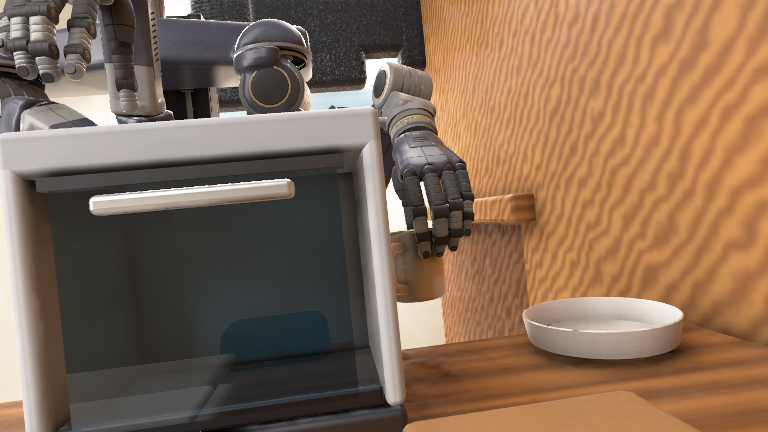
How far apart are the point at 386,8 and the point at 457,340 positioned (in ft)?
4.190

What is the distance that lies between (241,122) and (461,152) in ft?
3.920

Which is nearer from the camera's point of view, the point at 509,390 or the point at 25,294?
the point at 25,294

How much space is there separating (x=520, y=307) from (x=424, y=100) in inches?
25.99

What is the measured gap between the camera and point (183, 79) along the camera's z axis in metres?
0.833

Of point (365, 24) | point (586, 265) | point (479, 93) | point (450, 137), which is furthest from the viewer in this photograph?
point (365, 24)

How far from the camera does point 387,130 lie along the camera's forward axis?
24.26 inches

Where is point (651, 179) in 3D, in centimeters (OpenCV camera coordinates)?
(35.0, -4.8, 60.8)

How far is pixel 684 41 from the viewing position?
0.532m

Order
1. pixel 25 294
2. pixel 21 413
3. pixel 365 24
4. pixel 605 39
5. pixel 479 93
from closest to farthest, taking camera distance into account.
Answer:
pixel 25 294 < pixel 21 413 < pixel 605 39 < pixel 479 93 < pixel 365 24

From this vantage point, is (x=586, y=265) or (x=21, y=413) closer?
(x=21, y=413)

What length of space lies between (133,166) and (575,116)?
0.690m

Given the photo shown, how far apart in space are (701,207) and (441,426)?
46.5cm

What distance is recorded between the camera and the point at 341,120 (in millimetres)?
309

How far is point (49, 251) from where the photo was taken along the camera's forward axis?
30.9 centimetres

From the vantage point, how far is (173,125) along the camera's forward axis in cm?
29.7

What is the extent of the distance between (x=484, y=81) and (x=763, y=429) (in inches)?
39.31

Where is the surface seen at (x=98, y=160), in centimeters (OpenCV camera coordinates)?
(-17.9, -3.5, 29.2)

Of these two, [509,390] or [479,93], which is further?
[479,93]

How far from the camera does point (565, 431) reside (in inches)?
8.32

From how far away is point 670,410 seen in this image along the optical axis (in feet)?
1.135

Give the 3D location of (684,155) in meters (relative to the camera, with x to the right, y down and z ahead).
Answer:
(0.354, -0.071, 0.548)

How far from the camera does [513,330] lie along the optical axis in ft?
3.778
